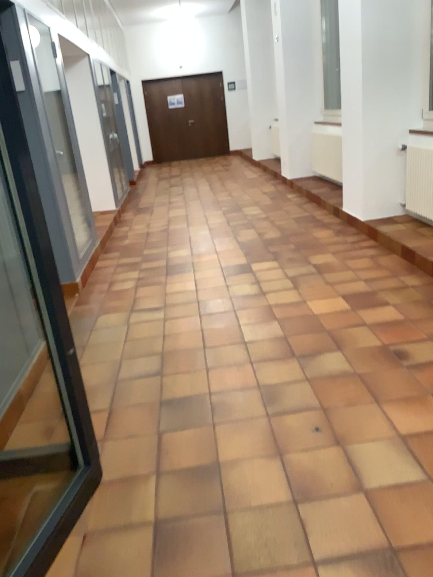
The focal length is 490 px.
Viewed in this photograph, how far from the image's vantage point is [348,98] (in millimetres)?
4827

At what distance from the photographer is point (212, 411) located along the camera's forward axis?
2.31 metres

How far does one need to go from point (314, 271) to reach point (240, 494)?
241 cm

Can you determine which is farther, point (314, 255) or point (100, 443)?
point (314, 255)

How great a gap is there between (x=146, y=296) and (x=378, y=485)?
2.46 metres

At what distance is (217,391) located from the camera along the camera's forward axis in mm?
2479

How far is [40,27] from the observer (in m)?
3.80

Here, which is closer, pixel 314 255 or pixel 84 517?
pixel 84 517

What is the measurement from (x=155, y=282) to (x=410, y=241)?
2199 millimetres

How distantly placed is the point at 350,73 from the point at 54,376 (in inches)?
164

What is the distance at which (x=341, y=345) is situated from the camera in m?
2.80

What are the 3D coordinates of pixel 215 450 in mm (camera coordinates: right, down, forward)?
(-5, 673, 2058)

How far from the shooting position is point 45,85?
385cm

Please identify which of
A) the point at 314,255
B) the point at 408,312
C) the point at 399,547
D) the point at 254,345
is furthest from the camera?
the point at 314,255

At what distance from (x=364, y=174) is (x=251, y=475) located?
3.59m

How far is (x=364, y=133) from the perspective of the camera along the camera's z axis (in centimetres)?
459

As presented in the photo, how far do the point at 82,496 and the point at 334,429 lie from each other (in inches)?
40.9

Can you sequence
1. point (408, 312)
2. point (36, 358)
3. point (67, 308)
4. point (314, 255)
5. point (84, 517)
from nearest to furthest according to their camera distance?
1. point (84, 517)
2. point (36, 358)
3. point (408, 312)
4. point (67, 308)
5. point (314, 255)

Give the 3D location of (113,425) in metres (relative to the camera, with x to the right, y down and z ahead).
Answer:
(-0.47, 0.63, 2.28)

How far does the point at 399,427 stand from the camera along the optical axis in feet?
6.75

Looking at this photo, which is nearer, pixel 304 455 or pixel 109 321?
pixel 304 455

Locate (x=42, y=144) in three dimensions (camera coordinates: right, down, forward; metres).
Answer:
(-1.29, -1.07, 3.66)

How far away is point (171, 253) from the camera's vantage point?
189 inches
